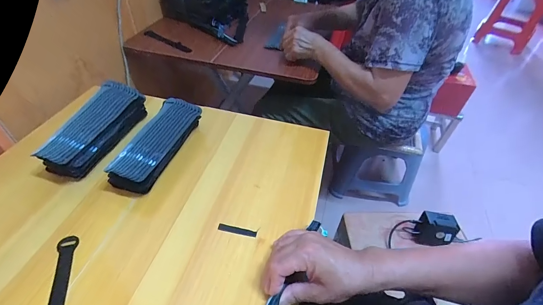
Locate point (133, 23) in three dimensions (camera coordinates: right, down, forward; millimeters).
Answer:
(-409, -382, 845)

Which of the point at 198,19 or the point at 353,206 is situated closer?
the point at 198,19

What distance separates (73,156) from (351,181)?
2.954 feet

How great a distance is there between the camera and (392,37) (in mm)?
584

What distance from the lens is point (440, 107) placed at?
43.12 inches

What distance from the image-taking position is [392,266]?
1.135ft

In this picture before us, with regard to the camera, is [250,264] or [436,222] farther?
[436,222]

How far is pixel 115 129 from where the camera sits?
0.543 metres

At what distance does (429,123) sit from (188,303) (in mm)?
1344

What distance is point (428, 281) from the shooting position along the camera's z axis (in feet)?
1.109

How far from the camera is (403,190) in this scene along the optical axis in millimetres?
1056

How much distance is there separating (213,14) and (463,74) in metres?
0.970

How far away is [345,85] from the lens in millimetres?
722

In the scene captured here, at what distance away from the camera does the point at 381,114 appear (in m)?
0.752

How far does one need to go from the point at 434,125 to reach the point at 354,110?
2.675 ft

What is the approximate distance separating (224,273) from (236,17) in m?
0.779

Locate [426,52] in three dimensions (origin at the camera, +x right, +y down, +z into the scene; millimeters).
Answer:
(337, -216, 619)

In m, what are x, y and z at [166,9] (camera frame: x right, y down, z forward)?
(-0.355, -0.482, 0.962)

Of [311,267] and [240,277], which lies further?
[240,277]

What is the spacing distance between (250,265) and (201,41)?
68.2cm

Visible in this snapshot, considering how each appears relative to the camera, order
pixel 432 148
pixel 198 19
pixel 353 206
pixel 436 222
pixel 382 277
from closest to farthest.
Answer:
pixel 382 277
pixel 436 222
pixel 198 19
pixel 353 206
pixel 432 148

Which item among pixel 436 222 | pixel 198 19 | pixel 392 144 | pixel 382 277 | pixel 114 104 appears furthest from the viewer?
pixel 198 19

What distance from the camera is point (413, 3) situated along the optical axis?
553 mm
